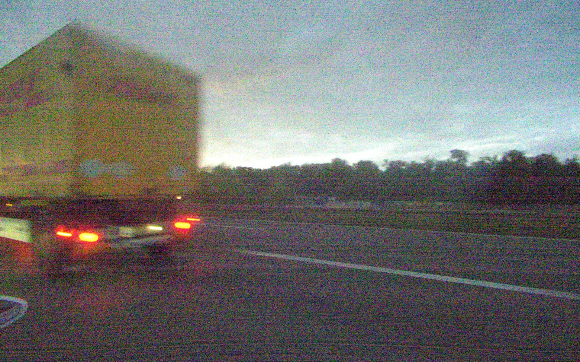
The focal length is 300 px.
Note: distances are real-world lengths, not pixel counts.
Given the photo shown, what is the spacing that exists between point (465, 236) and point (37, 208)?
1219 centimetres

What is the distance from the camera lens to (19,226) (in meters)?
5.90

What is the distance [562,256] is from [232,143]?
7.81 meters

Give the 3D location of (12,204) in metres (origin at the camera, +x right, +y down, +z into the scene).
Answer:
(-7.37, 0.47, 7.88)

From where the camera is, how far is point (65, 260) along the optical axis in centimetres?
475

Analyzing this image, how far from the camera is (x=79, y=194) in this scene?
4.39 m

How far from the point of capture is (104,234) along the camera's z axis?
177 inches

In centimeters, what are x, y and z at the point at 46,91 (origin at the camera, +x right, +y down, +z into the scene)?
(-414, -154, 503)

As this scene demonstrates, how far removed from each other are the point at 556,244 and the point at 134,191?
1096 centimetres

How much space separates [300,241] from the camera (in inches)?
340

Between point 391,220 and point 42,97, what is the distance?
12506mm

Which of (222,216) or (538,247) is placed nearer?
(538,247)

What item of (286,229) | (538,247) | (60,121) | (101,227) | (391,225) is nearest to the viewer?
(101,227)

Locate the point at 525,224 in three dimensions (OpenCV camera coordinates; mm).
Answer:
(8838, 1378, 11129)

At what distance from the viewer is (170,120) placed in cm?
496

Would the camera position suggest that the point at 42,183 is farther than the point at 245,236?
No

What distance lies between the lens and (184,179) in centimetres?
518

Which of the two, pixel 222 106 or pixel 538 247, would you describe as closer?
pixel 222 106

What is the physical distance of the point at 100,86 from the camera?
161 inches

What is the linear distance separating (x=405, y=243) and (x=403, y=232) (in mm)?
3183

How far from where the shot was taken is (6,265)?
589 centimetres

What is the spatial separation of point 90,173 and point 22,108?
297 cm

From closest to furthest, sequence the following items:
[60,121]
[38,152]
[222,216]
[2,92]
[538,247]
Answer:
[60,121] < [38,152] < [2,92] < [538,247] < [222,216]
